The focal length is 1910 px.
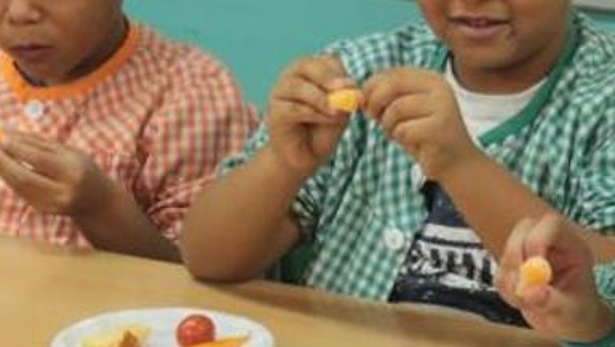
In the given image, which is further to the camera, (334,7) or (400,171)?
(334,7)

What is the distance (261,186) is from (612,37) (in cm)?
43

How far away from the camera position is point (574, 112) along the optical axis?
78.9 inches

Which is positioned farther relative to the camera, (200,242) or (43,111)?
(43,111)

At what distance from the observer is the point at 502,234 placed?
5.96ft

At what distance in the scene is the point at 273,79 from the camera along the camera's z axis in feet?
10.6

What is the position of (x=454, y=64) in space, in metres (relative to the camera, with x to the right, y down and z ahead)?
(0.16, -0.12, 2.10)

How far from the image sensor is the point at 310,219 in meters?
2.12

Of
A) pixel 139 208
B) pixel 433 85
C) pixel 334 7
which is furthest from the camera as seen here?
pixel 334 7

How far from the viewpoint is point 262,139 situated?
2095 millimetres

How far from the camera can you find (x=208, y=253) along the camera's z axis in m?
1.96

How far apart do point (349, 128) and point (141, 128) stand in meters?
0.33

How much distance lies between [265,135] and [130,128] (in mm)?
322

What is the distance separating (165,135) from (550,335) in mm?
715

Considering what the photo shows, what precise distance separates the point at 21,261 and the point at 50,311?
17 centimetres

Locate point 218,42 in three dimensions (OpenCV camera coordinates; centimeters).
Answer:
(-15, -23, 332)

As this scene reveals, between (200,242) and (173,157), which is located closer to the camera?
(200,242)

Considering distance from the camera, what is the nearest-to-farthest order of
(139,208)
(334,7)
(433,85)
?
(433,85)
(139,208)
(334,7)

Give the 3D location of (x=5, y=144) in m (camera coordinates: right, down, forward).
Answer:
(-0.33, -0.03, 2.10)

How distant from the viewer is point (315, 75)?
1.88 metres

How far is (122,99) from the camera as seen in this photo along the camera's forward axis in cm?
235

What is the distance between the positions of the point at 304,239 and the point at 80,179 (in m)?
0.25

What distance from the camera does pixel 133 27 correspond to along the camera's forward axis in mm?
2385
